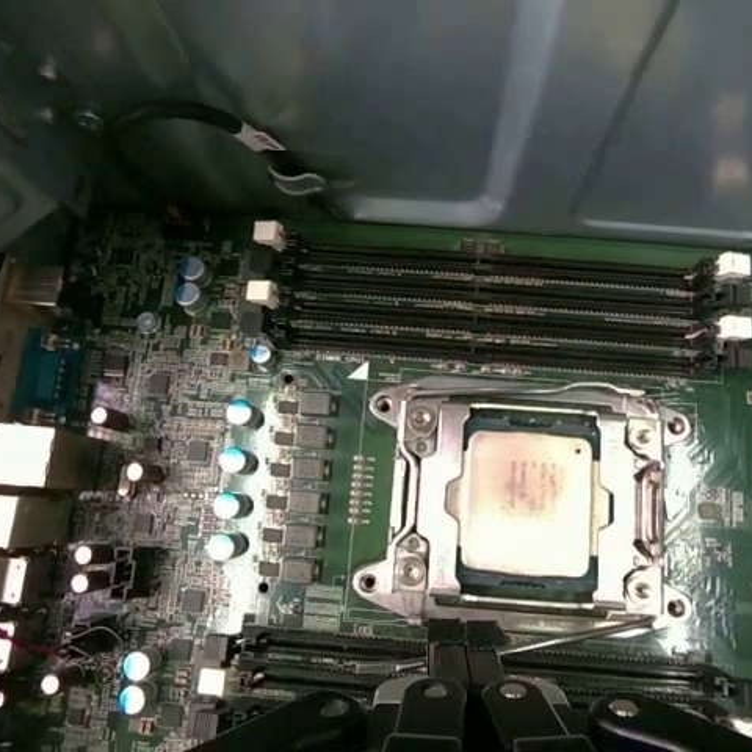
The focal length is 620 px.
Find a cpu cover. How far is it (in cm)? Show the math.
Location: (530, 403)
Opposite edges: (391, 503), (663, 518)
Span in the image = √((663 - 391)² + (518 - 503)²) = 272 px
Physical span ≈ 8.3 cm
Depth = focal length · physical span / span in the image = 620 · 8.3 / 272 = 18.9 cm
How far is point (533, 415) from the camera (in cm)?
19.9
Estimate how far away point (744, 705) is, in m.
0.17
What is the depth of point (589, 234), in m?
0.21
